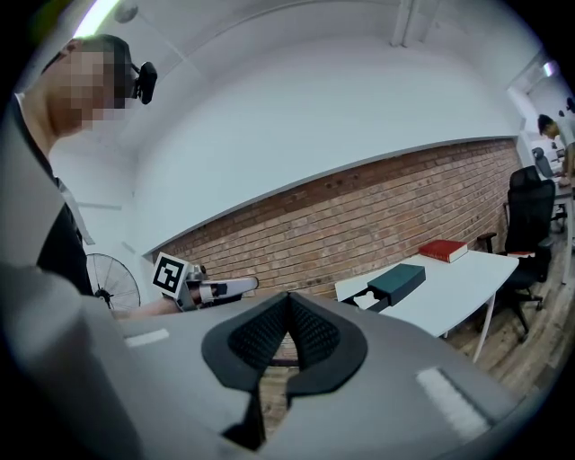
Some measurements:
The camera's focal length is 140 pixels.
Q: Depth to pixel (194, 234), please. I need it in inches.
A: Estimated at 44.6 inches.
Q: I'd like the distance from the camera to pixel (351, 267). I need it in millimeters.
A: 816 millimeters.
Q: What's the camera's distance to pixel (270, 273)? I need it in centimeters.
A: It's about 94.6 centimeters away.
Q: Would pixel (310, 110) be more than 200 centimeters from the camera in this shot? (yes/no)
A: No
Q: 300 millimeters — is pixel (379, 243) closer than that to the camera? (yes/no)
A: No
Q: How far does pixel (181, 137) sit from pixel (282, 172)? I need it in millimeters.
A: approx 1258 millimeters
